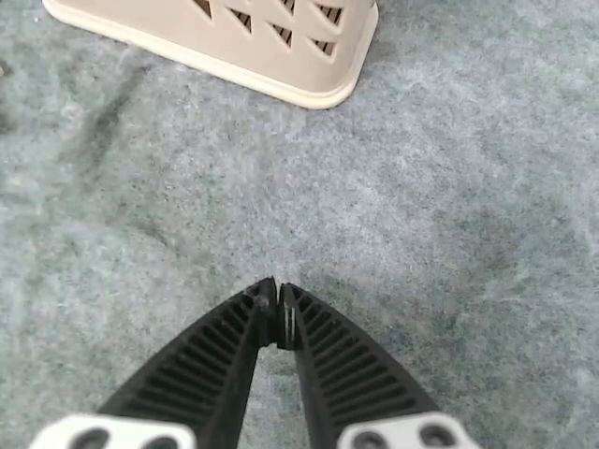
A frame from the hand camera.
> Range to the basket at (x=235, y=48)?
About 168 millimetres
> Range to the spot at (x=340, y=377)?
About 89 millimetres
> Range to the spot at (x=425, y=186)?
About 177 millimetres
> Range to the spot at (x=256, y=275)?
About 159 millimetres
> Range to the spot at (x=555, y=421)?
About 151 millimetres
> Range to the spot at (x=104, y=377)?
About 143 millimetres
